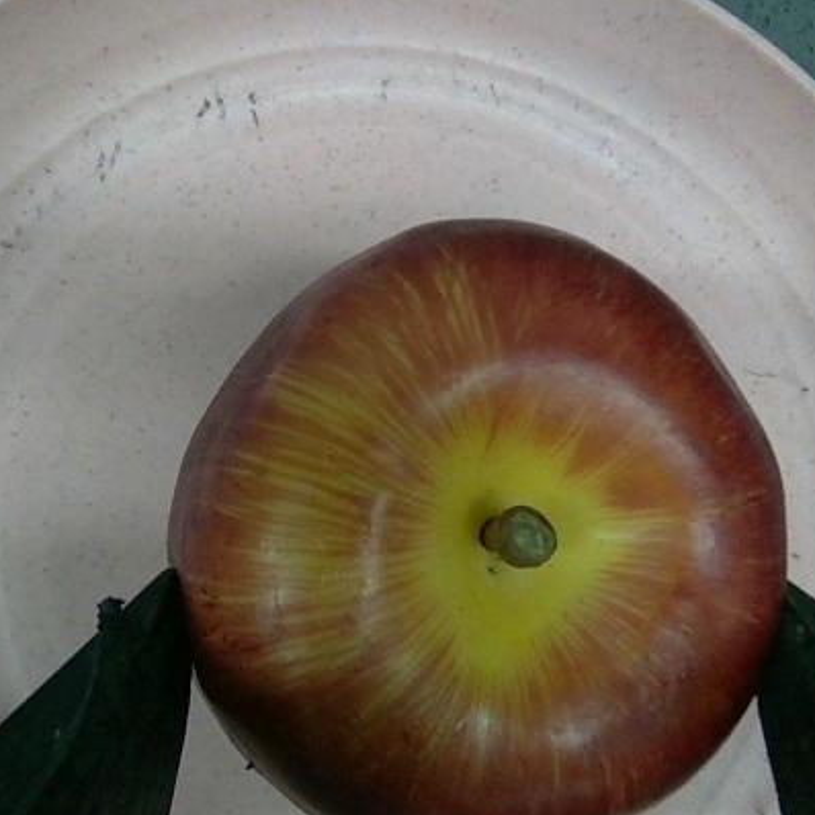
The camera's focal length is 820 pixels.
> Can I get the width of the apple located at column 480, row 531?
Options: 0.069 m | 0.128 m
0.069 m
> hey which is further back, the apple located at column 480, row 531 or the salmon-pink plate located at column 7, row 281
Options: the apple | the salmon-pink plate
the salmon-pink plate
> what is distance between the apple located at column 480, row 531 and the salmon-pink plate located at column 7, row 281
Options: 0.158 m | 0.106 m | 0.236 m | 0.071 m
0.106 m
